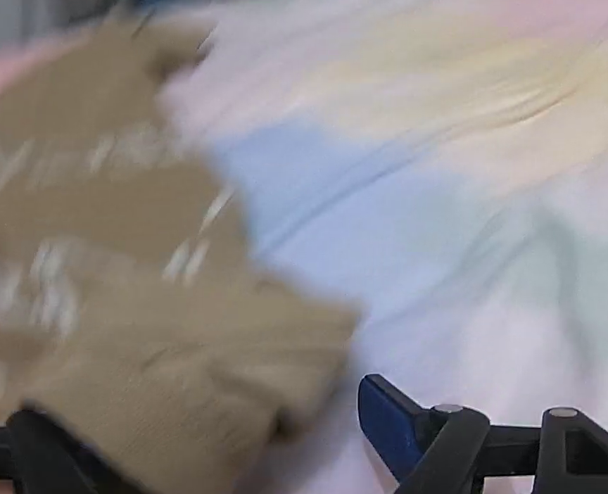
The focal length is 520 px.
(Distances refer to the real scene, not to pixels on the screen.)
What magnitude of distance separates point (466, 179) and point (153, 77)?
0.259 metres

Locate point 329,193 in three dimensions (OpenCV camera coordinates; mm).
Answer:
(14, -29, 282)

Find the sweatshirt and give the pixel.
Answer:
[98,274]

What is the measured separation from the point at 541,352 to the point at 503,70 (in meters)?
0.254

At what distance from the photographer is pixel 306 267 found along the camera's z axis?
9.66 inches

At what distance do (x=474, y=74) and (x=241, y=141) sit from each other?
18.7cm

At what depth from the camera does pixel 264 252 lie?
0.253 metres

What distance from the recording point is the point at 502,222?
0.841 feet

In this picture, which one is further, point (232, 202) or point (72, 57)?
point (72, 57)

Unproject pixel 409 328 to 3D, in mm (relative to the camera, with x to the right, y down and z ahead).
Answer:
(44, 34, 215)

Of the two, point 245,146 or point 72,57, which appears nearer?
point 245,146

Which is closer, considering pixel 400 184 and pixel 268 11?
pixel 400 184

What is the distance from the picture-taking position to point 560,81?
0.355 meters

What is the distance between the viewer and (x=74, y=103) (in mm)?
346

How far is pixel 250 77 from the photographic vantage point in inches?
15.37

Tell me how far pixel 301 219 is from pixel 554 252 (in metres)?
0.131

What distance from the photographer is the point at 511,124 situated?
0.322 metres

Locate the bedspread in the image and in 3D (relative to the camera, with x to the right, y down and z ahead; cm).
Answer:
(520, 175), at (12.6, -4.1, 28.3)

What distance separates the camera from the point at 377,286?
0.233m
